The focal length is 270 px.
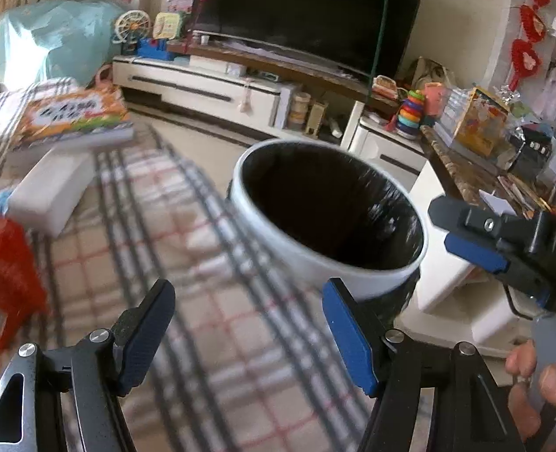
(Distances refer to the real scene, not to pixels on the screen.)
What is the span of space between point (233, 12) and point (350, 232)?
1450 millimetres

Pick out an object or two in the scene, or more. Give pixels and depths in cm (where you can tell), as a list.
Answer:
- marble counter [479, 179]
- TV stand [215, 91]: 127.4 cm
- plaid-covered table [215, 364]: 13.7 cm
- colourful book [74, 122]: 24.1 cm
- white box [48, 196]: 14.1 cm

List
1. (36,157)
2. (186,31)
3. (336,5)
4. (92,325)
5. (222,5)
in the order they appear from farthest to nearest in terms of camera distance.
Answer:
(186,31) > (222,5) > (336,5) > (36,157) > (92,325)

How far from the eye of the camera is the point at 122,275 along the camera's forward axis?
6.25 inches

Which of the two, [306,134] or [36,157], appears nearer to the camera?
[36,157]

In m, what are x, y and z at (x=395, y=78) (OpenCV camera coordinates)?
(0.638, -0.751, 1.169)

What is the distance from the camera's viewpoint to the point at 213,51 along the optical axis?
1.17 m

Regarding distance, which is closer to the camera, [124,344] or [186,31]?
[124,344]

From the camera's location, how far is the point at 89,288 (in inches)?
5.66

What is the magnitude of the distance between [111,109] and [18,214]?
21.3 cm

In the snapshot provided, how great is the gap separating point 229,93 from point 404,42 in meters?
0.95

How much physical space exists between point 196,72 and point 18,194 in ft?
4.52

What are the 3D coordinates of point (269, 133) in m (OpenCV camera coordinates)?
(-0.038, -0.477, 1.349)

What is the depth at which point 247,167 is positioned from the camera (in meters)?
0.26

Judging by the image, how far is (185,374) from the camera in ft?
0.42

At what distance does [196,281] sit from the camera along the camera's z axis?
0.17 meters

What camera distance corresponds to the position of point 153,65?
1.26 meters

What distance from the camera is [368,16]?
3.152ft
